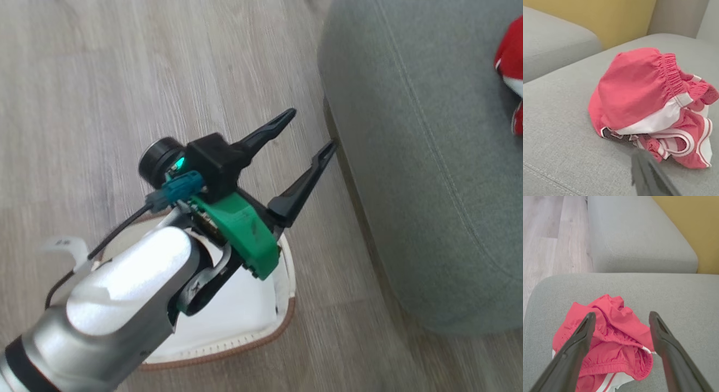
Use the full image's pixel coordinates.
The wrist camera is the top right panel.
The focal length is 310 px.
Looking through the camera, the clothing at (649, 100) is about 422 millimetres away.
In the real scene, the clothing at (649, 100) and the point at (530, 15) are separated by 831 millimetres, point to point.
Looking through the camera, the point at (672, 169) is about 450 millimetres away.
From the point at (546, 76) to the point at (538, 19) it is 481 millimetres.
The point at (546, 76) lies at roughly 680 millimetres from the camera.
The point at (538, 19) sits 1082 millimetres from the camera.
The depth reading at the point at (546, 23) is 1067 millimetres.
